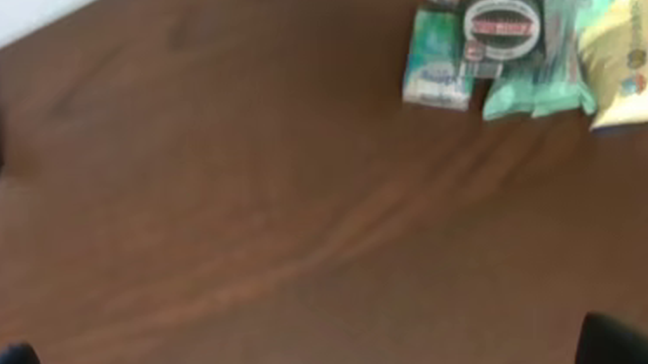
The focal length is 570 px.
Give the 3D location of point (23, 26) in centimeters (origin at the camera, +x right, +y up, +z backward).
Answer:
(-30.4, 15.7, -55.0)

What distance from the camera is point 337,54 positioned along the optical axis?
1.639 ft

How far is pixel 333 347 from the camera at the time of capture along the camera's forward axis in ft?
1.394

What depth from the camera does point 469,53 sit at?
16.87 inches

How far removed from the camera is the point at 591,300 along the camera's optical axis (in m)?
0.409

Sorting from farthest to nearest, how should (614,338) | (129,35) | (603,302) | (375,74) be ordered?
1. (129,35)
2. (375,74)
3. (603,302)
4. (614,338)

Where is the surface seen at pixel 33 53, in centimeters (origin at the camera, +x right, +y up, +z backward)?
(-29.5, 13.1, -55.5)

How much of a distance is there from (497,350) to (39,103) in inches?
18.21

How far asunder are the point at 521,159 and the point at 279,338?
233 millimetres

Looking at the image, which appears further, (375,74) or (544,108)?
(375,74)

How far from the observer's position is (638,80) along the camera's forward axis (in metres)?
0.404

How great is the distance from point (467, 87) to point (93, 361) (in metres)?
0.370

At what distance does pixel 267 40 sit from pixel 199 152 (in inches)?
4.75

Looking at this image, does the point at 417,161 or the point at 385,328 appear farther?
the point at 417,161

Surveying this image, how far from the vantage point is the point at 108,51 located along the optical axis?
54.0 centimetres

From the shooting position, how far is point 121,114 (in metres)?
0.515

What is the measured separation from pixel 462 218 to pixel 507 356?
10.3cm

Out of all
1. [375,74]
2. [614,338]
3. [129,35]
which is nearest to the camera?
[614,338]

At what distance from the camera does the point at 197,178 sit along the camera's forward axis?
48.4cm

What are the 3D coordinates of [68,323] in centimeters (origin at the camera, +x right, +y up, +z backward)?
(-21.3, -11.8, -46.2)

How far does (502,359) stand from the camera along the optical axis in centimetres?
40.5

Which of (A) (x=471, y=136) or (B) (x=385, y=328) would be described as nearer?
(B) (x=385, y=328)

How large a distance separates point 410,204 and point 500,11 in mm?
163
